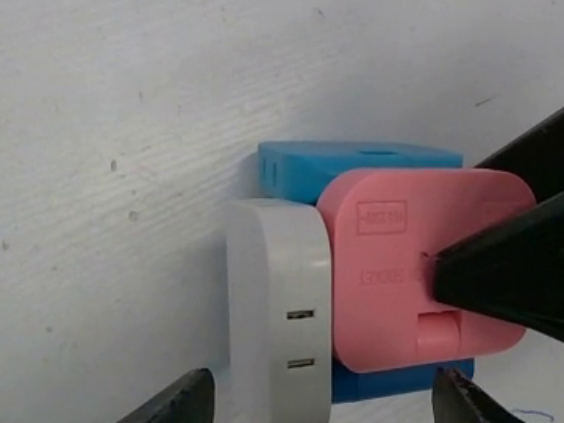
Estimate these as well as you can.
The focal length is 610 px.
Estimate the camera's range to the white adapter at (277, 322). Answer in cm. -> The camera is 14.7 centimeters from the white adapter at (277, 322).
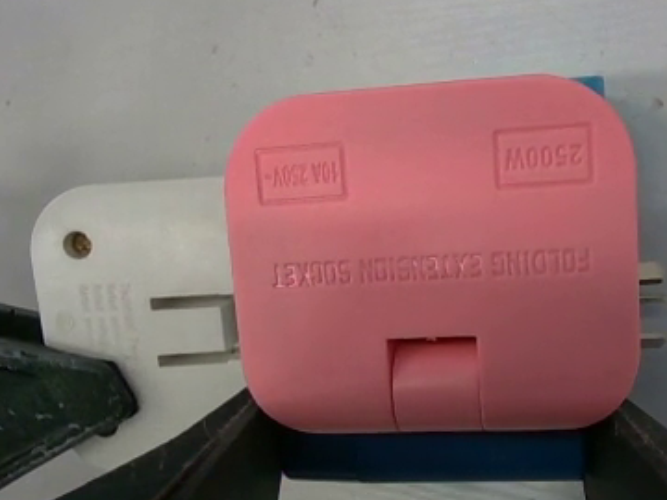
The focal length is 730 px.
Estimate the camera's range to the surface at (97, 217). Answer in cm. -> The camera is 16.4 centimeters from the surface at (97, 217).
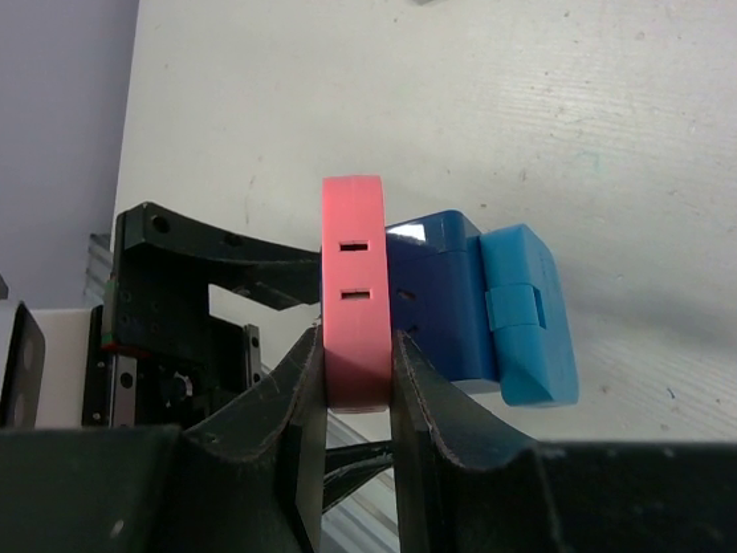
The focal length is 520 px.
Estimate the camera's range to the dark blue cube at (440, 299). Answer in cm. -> The camera is 17.1 centimeters from the dark blue cube at (440, 299).
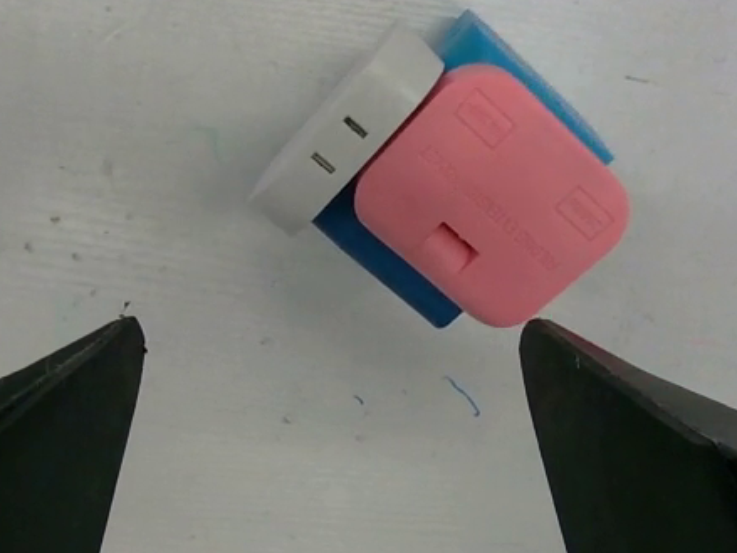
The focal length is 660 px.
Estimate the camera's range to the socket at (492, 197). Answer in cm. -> The camera is 17.7 centimeters from the socket at (492, 197).
